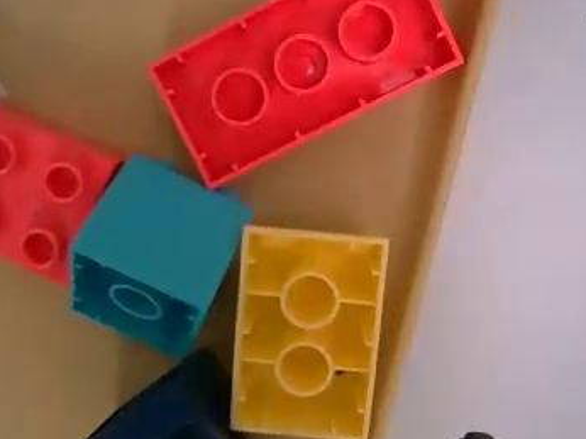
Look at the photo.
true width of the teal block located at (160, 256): 3.2 centimetres.
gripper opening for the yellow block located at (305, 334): 3.2 centimetres.
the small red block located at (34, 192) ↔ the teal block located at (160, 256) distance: 3.4 centimetres.
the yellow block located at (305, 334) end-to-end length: 4.9 centimetres.
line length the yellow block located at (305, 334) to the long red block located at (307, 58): 6.3 centimetres.
